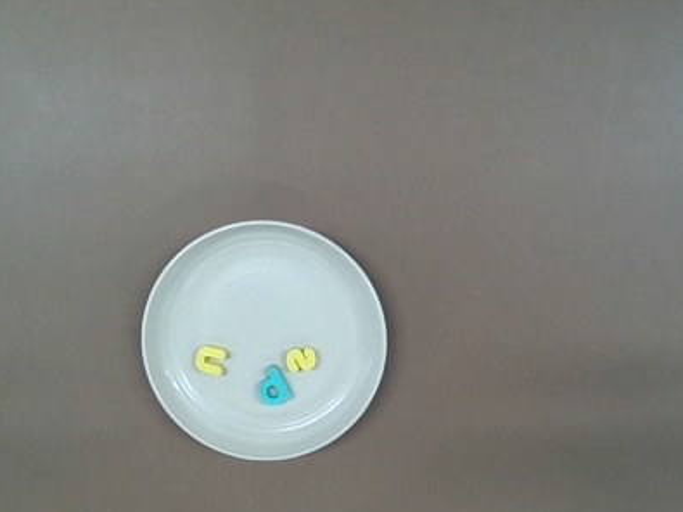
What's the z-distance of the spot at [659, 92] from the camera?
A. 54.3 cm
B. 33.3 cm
A.
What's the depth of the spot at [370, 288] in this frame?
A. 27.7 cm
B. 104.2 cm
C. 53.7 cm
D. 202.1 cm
C.
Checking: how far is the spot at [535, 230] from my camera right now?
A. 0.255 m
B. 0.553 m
B.
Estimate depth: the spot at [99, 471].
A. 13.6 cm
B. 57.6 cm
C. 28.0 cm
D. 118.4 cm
B.
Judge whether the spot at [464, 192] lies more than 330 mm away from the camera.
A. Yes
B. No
A.
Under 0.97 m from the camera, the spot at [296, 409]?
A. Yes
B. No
A.
